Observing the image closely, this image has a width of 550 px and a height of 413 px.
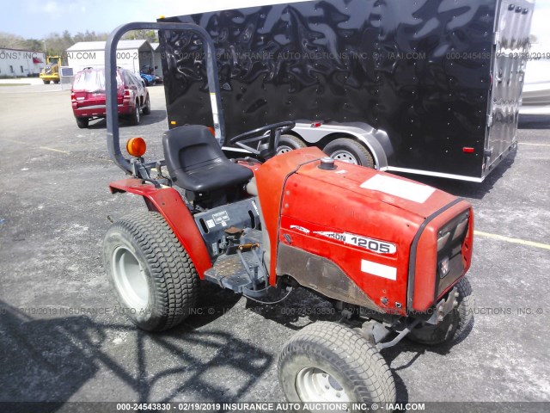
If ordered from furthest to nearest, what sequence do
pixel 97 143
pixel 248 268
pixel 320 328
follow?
pixel 97 143
pixel 248 268
pixel 320 328

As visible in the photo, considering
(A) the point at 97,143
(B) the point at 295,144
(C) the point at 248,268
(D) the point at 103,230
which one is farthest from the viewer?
(A) the point at 97,143

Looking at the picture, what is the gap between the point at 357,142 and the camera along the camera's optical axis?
20.6ft

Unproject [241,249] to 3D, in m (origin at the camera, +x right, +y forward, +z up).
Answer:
(-0.22, 3.07, -0.28)

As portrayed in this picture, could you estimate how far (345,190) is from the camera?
251 centimetres

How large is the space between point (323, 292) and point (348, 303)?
0.18 metres

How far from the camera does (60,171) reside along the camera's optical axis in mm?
7930

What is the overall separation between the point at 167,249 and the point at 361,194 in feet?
4.42

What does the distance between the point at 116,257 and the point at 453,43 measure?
439cm

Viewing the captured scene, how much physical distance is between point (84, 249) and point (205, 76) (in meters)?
4.09

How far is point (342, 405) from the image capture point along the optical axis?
234 cm

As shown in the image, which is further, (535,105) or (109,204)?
(535,105)

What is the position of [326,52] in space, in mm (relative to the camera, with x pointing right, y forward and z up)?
(706, 6359, 2095)

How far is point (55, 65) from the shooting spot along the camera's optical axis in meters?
36.3

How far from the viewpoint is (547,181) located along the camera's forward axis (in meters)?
6.79

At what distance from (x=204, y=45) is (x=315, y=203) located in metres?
2.10

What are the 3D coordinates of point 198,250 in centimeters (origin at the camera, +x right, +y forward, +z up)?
(-51, 312, -29)

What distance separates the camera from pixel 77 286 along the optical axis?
397 centimetres

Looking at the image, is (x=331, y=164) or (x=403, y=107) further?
(x=403, y=107)

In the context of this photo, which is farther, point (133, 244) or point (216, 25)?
point (216, 25)

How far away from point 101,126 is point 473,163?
10735 millimetres

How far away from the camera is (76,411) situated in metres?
2.60

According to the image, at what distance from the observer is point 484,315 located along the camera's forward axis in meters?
3.50
